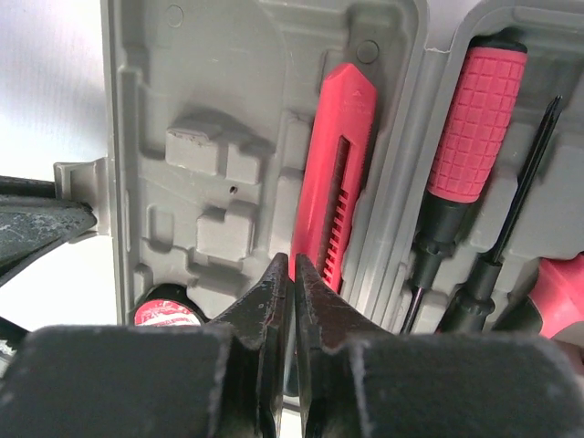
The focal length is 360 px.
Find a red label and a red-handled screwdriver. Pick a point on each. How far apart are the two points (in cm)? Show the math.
Red label: pixel (159, 312), depth ~ 19.0 cm
Red-handled screwdriver: pixel (489, 81), depth ~ 11.5 cm
Difference across the image ~ 16.6 cm
Depth difference = 19.0 - 11.5 = 7.5 cm
Distance = sqrt(difference across the image**2 + depth difference**2) = sqrt(16.6**2 + 7.5**2) = 18.2 cm
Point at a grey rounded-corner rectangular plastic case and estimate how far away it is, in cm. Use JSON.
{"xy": [213, 79], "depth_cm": 15.5}
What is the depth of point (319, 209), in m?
0.145
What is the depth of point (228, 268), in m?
0.187
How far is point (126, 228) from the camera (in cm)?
17.7
